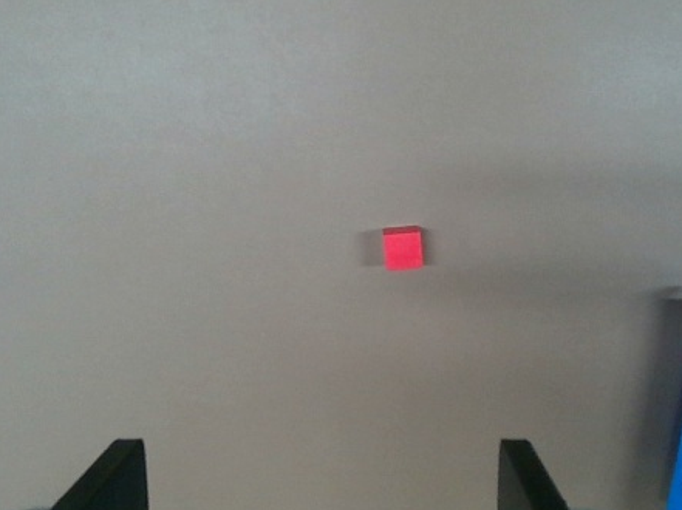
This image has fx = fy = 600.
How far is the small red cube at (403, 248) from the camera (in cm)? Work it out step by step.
Actual span ≈ 4.0 cm
Opposite edges: (403, 227), (403, 269)
Apparent span = 269 - 227 = 42 px
Depth = focal length * actual span / apparent span = 600 * 4.0 / 42 = 57.1 cm
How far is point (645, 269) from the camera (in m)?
0.593
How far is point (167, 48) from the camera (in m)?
0.546
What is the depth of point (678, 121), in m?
0.558
